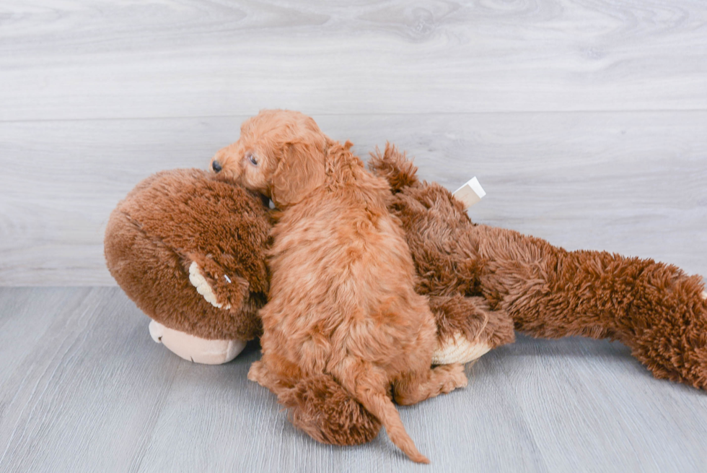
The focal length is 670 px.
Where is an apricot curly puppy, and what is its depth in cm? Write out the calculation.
Position in the image: (336, 275)
Edges: (267, 110), (414, 460)
Span in the image = sqrt((414 - 267)^2 + (460 - 110)^2) = 380 px
True span: about 40.0 cm
Depth = focal length * true span / span in the image = 670 * 40.0 / 380 = 70.5 cm
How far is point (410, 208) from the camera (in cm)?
81.5
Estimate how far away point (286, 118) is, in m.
0.736
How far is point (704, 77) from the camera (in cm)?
86.1
